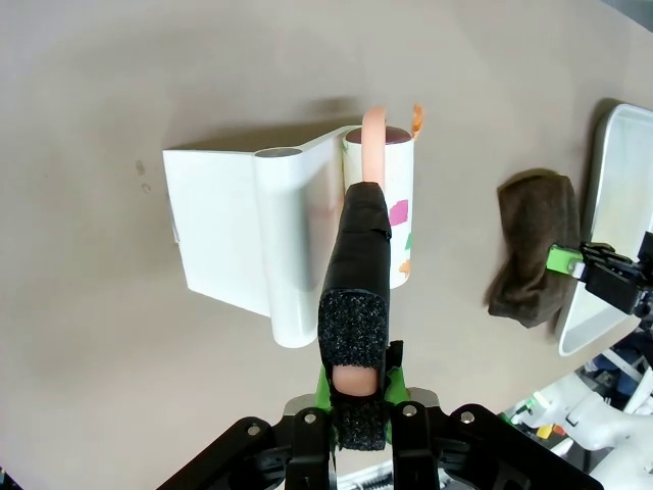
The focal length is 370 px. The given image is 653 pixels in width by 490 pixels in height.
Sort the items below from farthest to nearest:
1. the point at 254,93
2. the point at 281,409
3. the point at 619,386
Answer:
1. the point at 619,386
2. the point at 281,409
3. the point at 254,93

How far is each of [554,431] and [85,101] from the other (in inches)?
48.07

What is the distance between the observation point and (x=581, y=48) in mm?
286

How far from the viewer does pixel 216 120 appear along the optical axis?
0.730ft

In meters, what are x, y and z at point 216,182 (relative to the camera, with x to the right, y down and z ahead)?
(-0.062, -0.039, 0.201)

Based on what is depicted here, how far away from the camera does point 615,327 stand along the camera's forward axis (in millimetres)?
564

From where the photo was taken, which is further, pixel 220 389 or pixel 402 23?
pixel 220 389

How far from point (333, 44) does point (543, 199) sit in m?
0.239

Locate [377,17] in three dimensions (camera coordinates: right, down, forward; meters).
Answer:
(0.036, -0.164, 0.225)

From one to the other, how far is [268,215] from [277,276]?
0.106ft

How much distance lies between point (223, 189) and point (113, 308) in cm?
14.0

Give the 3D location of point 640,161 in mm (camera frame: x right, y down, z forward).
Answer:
(461, -130, 392)

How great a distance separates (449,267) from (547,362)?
12.84 inches

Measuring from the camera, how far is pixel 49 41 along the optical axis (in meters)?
0.161

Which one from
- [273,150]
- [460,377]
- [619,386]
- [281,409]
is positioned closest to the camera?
[273,150]

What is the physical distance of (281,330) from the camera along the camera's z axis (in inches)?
7.90

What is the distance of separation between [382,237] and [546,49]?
30.4 cm

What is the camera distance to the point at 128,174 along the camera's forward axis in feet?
0.710

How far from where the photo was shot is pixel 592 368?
2022 mm

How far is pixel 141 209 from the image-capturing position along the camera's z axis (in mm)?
229

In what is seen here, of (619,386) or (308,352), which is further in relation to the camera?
(619,386)

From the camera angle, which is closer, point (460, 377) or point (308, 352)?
point (308, 352)

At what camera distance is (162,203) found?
0.763ft
